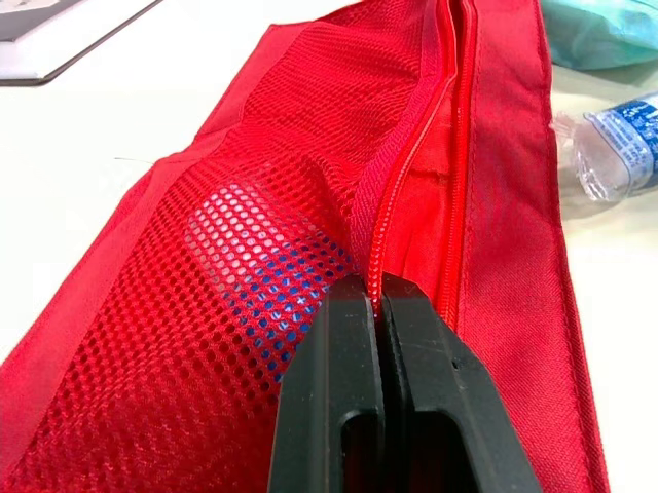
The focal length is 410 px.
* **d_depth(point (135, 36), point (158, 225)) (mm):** 248
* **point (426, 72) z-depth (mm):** 155
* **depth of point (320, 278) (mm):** 108
